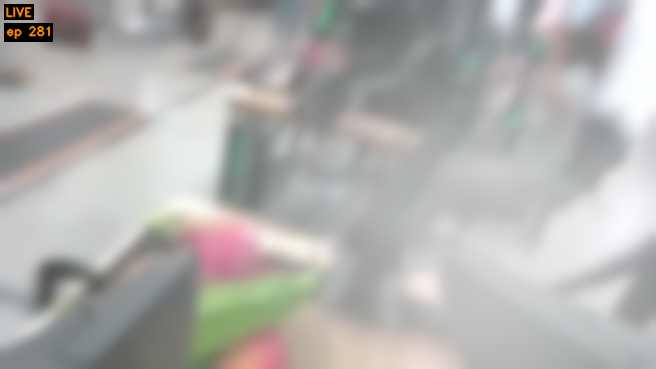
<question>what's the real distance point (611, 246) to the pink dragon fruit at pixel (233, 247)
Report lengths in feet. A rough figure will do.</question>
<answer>approximately 10ft</answer>
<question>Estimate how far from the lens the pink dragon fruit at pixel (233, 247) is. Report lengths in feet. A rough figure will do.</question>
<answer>approximately 2ft</answer>
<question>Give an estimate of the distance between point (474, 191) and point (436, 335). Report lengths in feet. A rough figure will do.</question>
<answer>approximately 4ft</answer>
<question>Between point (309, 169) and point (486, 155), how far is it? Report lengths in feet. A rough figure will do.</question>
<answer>approximately 4ft</answer>
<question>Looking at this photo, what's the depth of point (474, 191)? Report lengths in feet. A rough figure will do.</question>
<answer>approximately 6ft</answer>
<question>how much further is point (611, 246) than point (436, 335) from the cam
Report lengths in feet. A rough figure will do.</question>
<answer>approximately 8ft</answer>
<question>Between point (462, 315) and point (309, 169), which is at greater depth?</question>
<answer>point (309, 169)</answer>
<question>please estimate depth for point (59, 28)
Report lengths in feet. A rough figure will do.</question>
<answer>approximately 15ft</answer>
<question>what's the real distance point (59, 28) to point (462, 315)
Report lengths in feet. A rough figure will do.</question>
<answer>approximately 18ft</answer>
